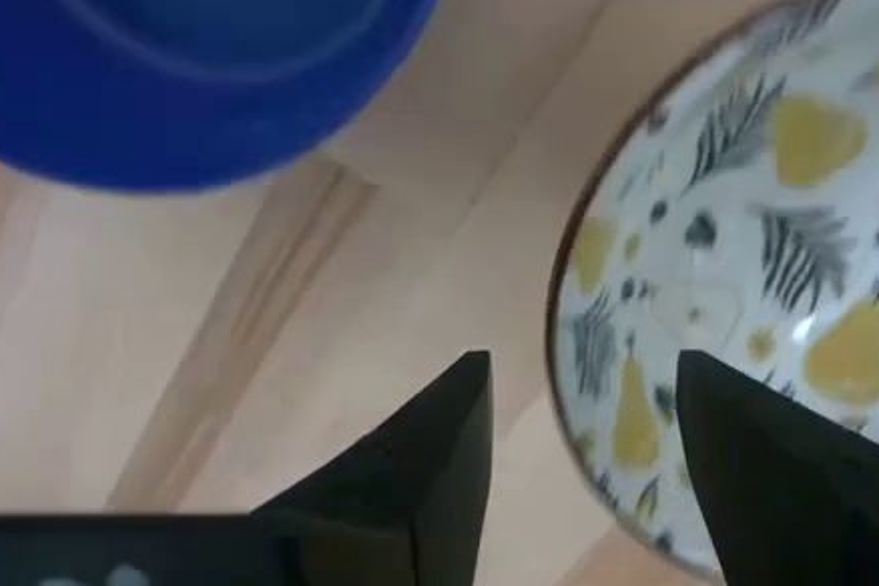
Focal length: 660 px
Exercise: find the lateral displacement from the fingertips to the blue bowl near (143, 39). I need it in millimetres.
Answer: 94 left
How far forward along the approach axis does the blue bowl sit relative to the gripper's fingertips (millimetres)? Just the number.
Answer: 54
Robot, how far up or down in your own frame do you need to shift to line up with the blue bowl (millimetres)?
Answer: 51 up
